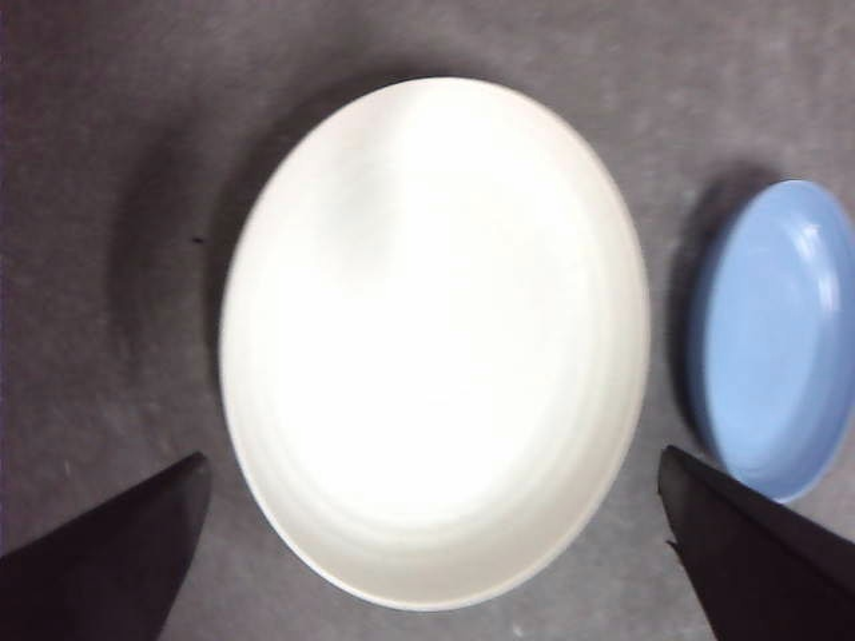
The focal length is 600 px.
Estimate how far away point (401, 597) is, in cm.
22.4
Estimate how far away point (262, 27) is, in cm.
21.3
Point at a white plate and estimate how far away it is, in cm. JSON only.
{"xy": [434, 335], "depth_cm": 25.7}
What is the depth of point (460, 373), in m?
0.265
